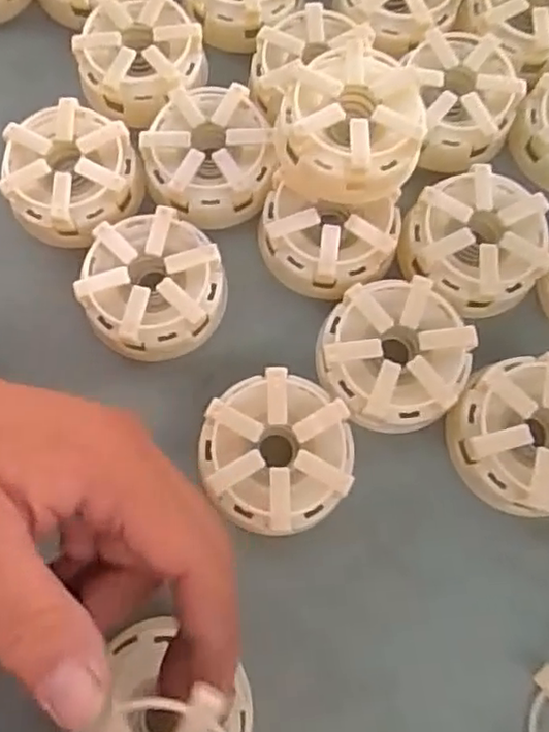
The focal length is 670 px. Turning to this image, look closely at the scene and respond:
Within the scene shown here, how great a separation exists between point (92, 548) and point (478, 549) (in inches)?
6.36

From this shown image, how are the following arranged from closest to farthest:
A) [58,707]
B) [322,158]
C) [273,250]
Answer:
[58,707] → [322,158] → [273,250]

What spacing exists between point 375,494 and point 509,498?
0.055m

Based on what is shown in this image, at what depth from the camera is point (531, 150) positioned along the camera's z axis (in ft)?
1.074

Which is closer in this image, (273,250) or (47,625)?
(47,625)

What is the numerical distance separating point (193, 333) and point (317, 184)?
0.088 m

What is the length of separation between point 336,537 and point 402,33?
250 millimetres

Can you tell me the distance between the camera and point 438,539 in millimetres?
303

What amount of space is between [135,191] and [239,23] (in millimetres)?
106

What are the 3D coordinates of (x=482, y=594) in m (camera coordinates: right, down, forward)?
(0.086, 0.094, 0.298)

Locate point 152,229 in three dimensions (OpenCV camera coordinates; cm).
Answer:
(-5.7, -6.3, 30.4)

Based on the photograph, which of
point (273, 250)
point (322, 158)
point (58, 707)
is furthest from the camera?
point (273, 250)

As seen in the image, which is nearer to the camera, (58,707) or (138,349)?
(58,707)

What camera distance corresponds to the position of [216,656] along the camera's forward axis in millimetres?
215

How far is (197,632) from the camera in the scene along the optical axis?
0.215 metres

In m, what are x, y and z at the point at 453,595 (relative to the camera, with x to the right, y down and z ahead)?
(0.075, 0.095, 0.298)

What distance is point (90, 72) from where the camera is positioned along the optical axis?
32.7cm

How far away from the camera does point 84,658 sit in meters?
0.179

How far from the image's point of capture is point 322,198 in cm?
30.0

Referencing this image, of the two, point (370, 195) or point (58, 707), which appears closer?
point (58, 707)

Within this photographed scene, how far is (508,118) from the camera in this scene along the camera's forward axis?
32.7cm

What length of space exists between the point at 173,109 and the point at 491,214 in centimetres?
16.1

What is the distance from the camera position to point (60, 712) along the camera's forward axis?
0.576 feet
